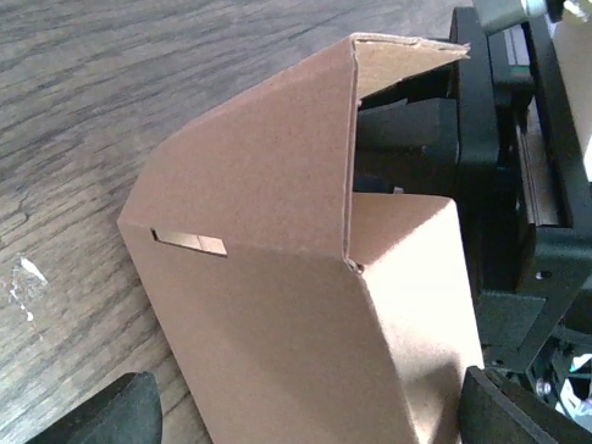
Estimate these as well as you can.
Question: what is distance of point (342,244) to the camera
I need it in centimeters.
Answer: The depth is 7.7cm.

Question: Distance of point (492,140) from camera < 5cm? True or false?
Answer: false

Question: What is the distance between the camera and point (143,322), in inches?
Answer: 8.2in from the camera.

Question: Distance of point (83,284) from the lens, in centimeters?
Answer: I'd say 19.5cm.

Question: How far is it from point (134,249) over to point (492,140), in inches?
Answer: The distance is about 5.2in.

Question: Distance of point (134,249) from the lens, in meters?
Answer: The depth is 0.183m.

